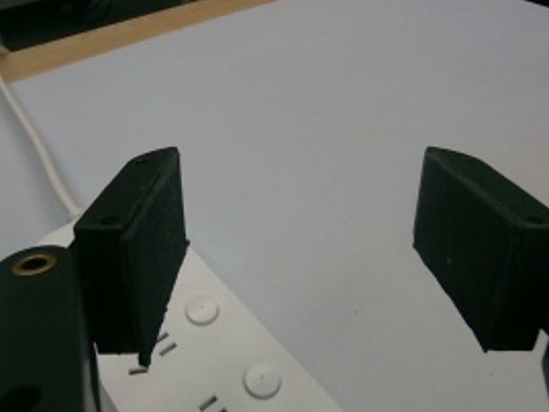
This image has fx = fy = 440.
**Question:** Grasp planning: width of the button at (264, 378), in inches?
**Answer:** about 0.5 in

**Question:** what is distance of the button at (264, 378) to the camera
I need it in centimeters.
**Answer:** about 17.8 cm

